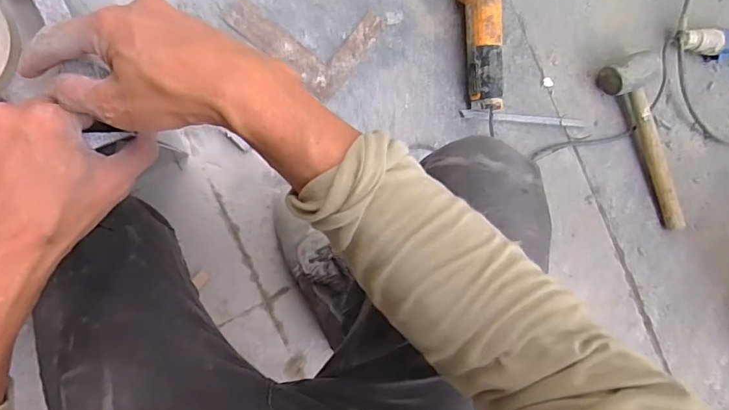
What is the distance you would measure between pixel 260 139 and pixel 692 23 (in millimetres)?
1082

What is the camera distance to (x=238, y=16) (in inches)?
28.65

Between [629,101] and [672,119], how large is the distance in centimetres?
12.2

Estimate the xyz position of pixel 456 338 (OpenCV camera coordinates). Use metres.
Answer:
(0.049, 0.071, 0.271)

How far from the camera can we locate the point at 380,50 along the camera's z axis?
0.789 m

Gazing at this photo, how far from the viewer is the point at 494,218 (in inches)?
12.96

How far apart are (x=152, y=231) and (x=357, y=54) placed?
0.431 meters

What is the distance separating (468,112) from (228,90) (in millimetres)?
634

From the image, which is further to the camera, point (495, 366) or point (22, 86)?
point (22, 86)

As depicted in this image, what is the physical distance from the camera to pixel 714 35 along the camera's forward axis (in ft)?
3.045

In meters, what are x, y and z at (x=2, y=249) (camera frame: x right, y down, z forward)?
(-0.208, 0.025, 0.274)

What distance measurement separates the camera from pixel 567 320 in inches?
10.34

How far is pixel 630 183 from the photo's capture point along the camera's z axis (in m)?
0.942

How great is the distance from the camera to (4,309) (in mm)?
271

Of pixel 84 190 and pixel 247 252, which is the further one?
pixel 247 252

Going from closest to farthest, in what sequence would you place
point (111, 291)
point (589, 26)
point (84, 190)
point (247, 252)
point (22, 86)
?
point (84, 190) < point (22, 86) < point (111, 291) < point (247, 252) < point (589, 26)

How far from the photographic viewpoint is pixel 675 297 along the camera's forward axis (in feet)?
3.169

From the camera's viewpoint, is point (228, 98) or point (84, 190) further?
point (84, 190)

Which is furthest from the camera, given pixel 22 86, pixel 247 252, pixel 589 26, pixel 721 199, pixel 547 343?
pixel 721 199

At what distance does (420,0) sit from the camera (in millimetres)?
810

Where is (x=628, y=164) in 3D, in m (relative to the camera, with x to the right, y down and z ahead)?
(0.503, -0.081, 0.941)

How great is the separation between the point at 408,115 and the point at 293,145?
0.574m

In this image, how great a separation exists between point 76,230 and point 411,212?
0.212m
